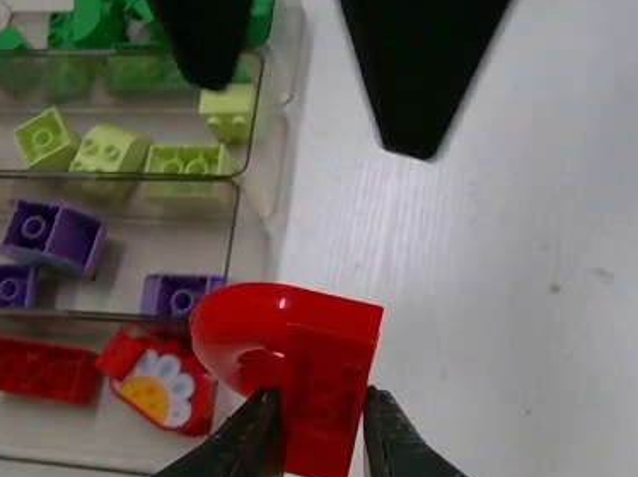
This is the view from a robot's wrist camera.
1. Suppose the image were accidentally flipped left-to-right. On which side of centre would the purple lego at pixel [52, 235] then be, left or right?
right
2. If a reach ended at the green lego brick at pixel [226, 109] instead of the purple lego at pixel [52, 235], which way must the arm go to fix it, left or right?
left
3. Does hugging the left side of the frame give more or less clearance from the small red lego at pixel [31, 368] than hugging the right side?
less
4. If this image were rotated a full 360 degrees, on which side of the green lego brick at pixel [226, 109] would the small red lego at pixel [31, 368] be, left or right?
left
